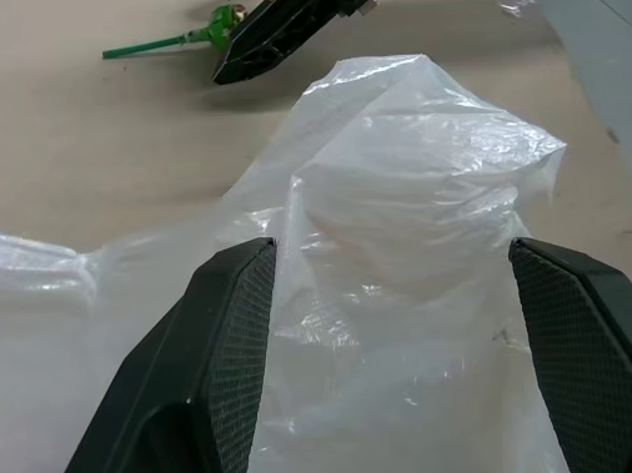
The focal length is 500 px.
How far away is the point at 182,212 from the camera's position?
0.201 meters

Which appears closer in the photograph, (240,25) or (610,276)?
(610,276)

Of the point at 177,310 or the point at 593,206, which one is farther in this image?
the point at 593,206

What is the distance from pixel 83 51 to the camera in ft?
0.874

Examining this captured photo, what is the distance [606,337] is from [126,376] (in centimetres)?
6.4

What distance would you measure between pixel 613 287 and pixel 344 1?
178 millimetres

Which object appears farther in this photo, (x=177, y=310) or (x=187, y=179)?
(x=187, y=179)

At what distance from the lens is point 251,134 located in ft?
0.724

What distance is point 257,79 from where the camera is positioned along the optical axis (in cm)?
24.1

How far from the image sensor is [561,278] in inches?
3.08

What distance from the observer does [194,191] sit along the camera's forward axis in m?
0.207

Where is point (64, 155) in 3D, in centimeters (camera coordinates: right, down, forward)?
(-11.6, -3.8, 23.1)

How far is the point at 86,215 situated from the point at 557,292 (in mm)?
190

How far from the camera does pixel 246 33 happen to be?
22.4cm

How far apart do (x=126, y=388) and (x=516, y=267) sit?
7.5 cm

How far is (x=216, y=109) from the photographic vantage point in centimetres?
23.4

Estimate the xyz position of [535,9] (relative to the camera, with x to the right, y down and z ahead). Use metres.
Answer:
(0.119, -0.124, 0.254)
